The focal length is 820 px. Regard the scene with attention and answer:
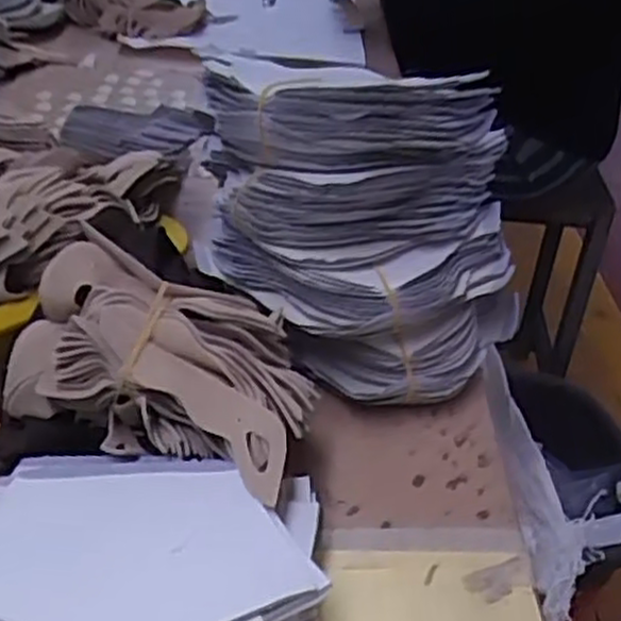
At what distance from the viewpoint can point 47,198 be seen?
1.453 feet

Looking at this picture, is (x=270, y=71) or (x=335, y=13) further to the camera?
(x=335, y=13)

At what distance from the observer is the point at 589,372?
1.690m

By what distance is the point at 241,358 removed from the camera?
1.244 feet

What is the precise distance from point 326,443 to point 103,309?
139 millimetres

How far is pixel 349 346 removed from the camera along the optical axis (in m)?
0.433

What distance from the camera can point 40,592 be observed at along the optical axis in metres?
0.303

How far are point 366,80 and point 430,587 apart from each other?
1.240 ft

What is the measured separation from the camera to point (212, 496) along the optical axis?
1.122 ft

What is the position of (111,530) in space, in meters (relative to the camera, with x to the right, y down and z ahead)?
(-0.078, 0.087, 0.327)

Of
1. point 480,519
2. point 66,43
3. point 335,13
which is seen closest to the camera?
point 480,519

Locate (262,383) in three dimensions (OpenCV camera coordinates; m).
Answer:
(-0.022, 0.033, 0.376)

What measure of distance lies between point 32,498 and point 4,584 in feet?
0.128

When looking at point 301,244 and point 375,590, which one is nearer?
point 375,590

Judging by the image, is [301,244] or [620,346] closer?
[301,244]

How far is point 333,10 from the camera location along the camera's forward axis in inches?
50.84

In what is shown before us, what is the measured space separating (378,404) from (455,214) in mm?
113

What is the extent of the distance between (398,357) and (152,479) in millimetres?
149

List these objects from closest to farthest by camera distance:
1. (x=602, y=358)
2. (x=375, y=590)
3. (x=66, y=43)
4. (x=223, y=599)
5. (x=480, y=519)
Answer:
(x=223, y=599)
(x=375, y=590)
(x=480, y=519)
(x=66, y=43)
(x=602, y=358)

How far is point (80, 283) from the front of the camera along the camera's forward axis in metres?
0.396

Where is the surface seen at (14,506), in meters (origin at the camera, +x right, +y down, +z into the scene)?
(-0.117, 0.078, 0.332)

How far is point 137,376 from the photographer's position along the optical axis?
0.359m

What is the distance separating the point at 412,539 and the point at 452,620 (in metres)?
0.045
